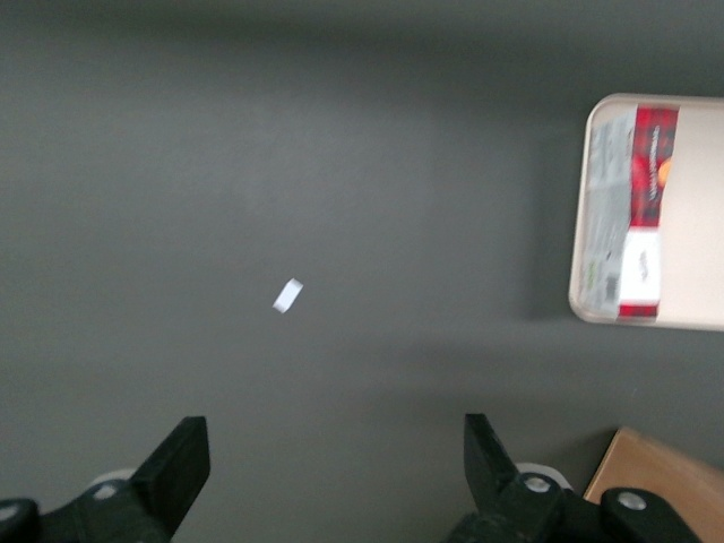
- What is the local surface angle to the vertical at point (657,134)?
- 77°.
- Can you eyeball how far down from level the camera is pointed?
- 85°.
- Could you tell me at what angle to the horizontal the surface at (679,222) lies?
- 0°.
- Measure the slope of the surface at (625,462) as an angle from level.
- 90°.
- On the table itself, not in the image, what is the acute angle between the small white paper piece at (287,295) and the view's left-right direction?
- 56°.
